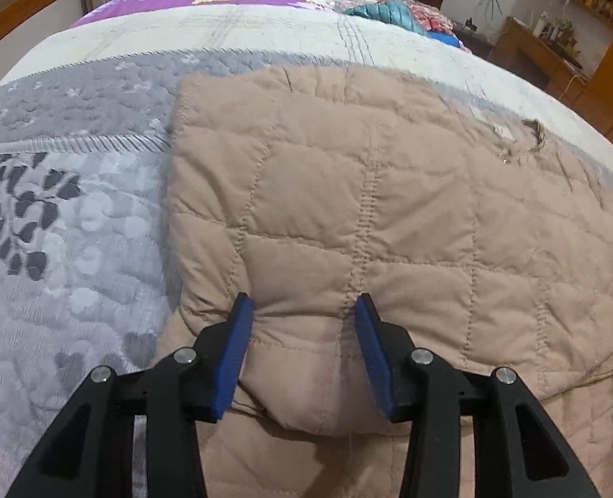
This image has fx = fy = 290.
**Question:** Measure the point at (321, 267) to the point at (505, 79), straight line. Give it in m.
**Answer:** About 0.477 m

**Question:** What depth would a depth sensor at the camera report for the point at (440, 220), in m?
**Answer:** About 0.140 m

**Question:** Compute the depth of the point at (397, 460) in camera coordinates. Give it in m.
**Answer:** About 0.099 m

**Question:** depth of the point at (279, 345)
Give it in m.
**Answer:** About 0.114 m

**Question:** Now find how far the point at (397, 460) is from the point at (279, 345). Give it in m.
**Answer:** About 0.076 m

